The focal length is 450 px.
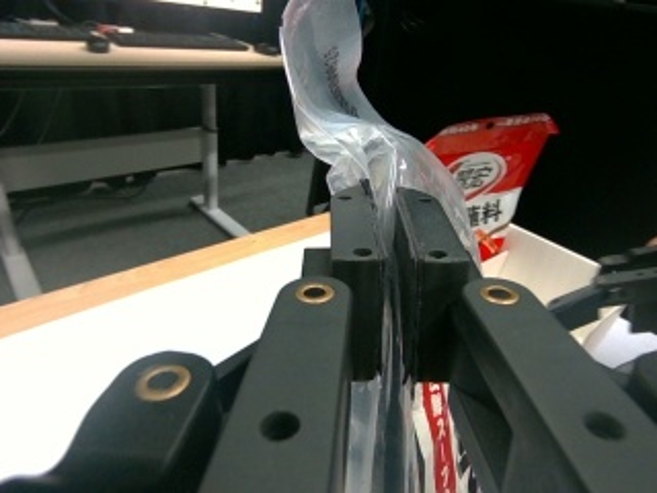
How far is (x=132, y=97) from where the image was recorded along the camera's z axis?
6.548 feet

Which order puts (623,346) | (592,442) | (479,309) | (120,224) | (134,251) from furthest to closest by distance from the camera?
(120,224), (134,251), (623,346), (479,309), (592,442)

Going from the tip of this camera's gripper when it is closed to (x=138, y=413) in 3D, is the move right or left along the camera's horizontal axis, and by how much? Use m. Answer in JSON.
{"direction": "left", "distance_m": 0.034}

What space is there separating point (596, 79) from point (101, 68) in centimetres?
113.5

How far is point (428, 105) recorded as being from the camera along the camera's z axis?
1199 mm

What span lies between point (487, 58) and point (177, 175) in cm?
179.3

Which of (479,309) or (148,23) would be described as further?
(148,23)

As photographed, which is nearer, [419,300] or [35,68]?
[419,300]

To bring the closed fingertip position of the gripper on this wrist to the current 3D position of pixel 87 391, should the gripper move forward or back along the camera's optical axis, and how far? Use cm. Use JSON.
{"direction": "forward", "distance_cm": 25.6}

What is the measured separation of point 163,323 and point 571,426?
0.44m

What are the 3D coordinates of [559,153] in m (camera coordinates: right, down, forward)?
(0.507, -0.205, 0.947)

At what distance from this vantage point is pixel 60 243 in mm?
1724

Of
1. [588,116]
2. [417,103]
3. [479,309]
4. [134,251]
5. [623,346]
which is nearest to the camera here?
[479,309]

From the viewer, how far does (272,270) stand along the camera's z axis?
0.55 m

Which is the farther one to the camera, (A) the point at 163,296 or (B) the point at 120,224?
(B) the point at 120,224

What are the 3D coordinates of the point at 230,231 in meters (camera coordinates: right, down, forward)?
(-0.411, -0.066, 1.922)

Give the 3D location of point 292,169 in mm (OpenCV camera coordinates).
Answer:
(-209, -457, 2662)

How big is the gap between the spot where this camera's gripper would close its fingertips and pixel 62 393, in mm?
355

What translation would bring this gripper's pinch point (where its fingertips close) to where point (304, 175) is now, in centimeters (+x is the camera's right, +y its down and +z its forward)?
(-14.4, -40.6, 248.8)

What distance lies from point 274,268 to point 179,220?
1.55 m

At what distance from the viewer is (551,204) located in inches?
38.54

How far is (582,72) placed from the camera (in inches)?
34.76

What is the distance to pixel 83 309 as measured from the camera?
448mm

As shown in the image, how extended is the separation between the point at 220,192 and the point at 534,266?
1970mm

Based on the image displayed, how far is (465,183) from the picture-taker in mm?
436

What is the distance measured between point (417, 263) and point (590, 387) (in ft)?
0.12

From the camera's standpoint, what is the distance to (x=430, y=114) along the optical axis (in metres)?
1.20
